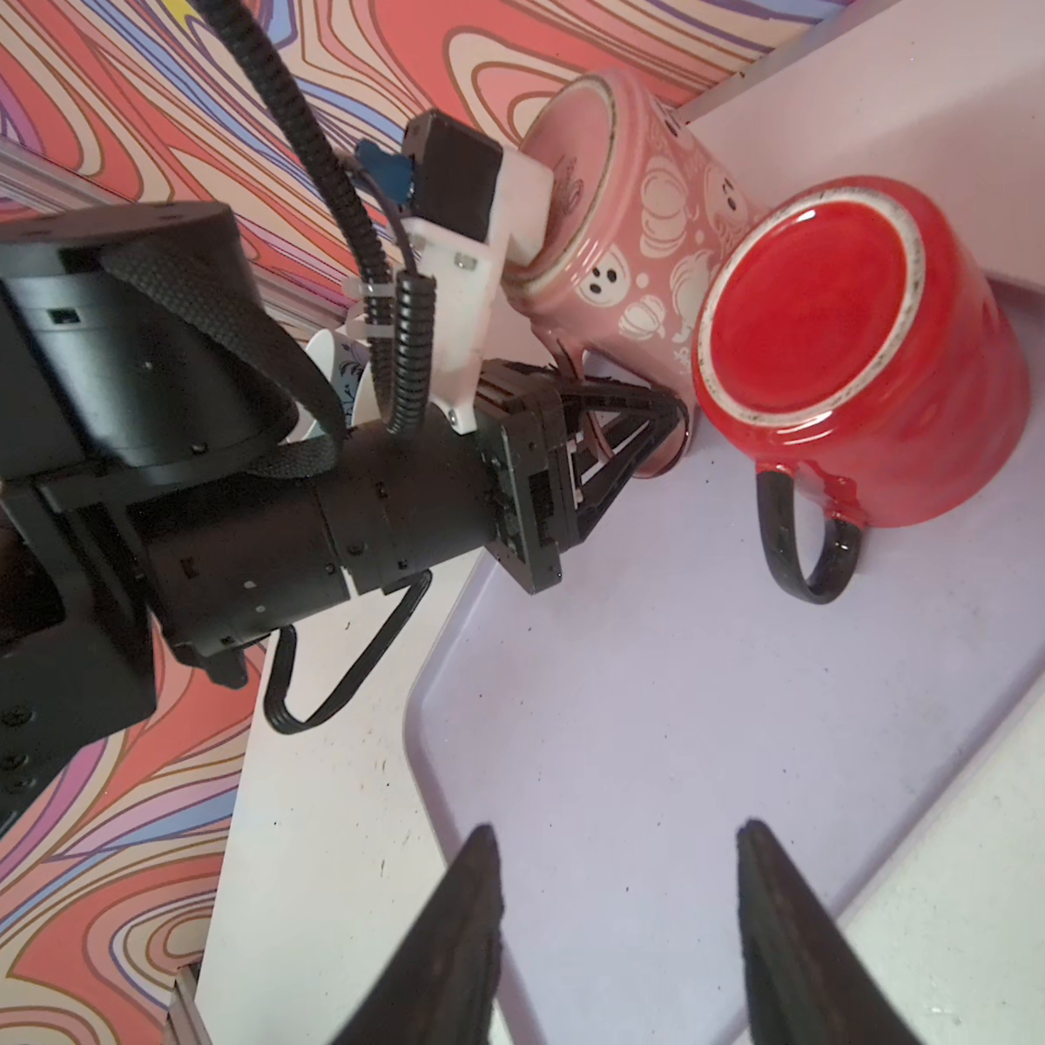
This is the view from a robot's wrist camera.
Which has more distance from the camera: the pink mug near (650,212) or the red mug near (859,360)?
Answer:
the pink mug
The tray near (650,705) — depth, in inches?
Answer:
around 11.2 inches
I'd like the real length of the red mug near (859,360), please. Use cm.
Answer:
around 11.1 centimetres
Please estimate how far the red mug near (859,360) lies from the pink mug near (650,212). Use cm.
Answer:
around 9.4 centimetres
